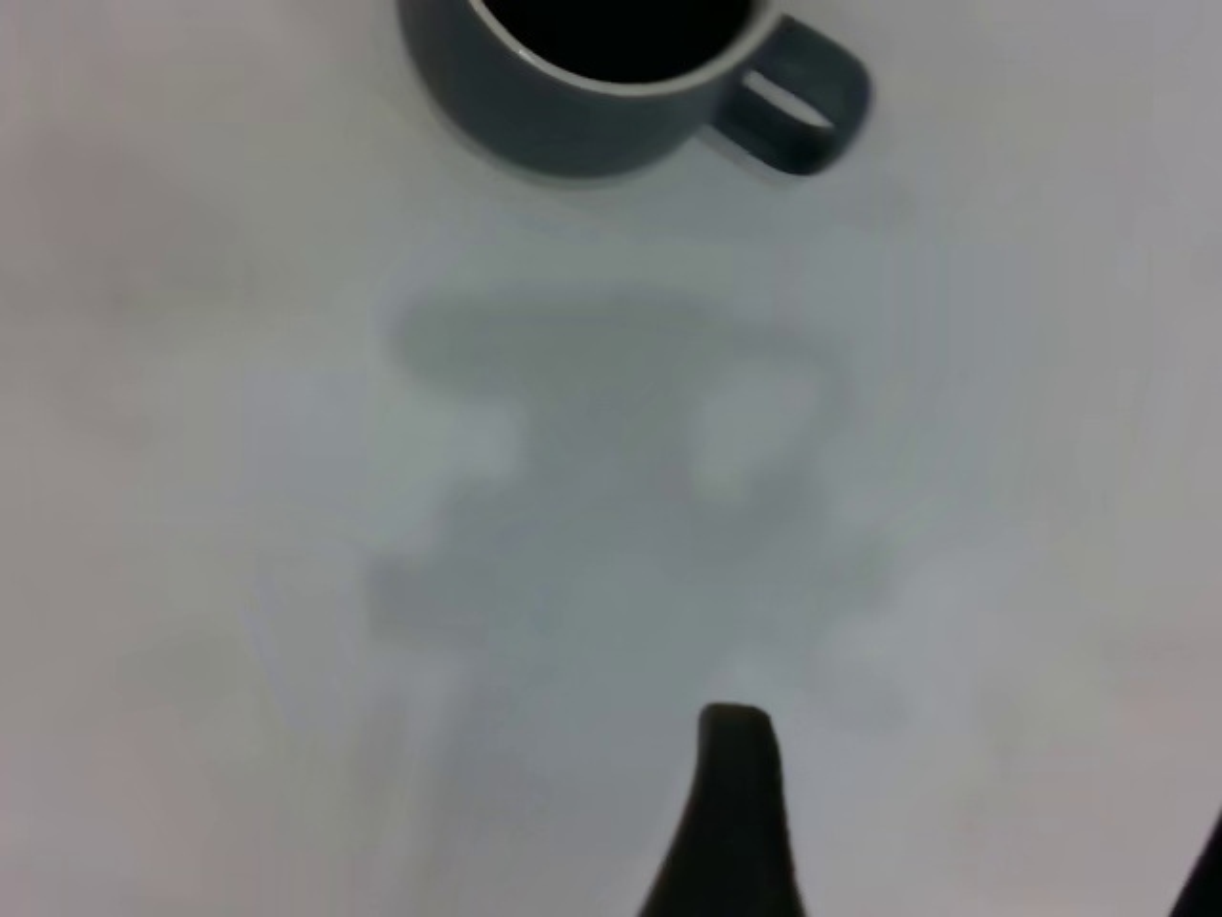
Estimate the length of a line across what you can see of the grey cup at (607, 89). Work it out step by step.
Physical size ≈ 13.2 cm
Opposite edges: (426, 89), (869, 89)
Apparent size = 869 - 426 = 443 px
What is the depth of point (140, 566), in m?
0.327
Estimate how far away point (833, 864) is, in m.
0.379
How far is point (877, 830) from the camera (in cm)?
38.1
